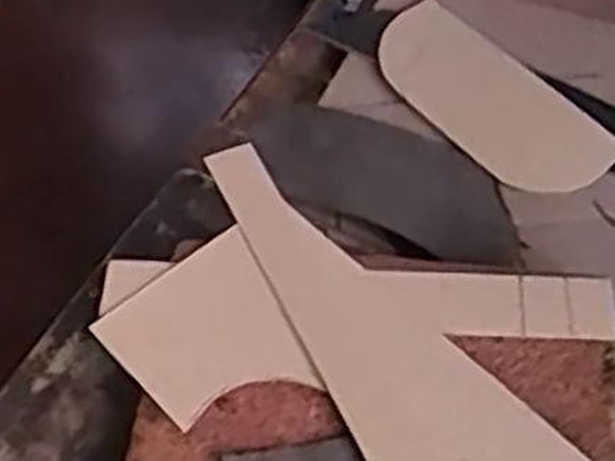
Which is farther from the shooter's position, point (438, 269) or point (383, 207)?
point (383, 207)

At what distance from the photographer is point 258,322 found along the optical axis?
0.434 metres

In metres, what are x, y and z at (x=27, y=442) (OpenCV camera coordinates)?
(-0.113, 0.085, 0.428)

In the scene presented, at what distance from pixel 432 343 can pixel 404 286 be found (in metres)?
0.029

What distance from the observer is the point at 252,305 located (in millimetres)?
439

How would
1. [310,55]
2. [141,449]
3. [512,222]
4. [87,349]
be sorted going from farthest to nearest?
[310,55] → [512,222] → [87,349] → [141,449]

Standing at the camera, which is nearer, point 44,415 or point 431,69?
point 44,415

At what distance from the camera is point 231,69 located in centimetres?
193.3

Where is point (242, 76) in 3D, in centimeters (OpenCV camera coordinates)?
(-11.7, -27.5, 191.6)

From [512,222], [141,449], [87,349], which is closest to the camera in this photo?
[141,449]

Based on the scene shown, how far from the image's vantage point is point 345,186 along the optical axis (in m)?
0.523

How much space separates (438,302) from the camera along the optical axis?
445 mm

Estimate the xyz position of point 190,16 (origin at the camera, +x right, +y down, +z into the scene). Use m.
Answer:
(-0.219, -0.400, 1.997)

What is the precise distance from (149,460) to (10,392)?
0.081 metres

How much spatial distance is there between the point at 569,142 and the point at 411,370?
0.517ft

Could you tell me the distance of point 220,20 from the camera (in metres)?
1.953

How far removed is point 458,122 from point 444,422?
18.0 centimetres

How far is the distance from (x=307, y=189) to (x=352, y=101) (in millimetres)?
62

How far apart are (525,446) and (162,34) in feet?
5.740

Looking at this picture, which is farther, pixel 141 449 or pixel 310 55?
pixel 310 55

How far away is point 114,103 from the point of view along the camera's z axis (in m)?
2.131

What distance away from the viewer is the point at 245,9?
1.917 metres

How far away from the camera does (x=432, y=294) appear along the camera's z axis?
447 millimetres
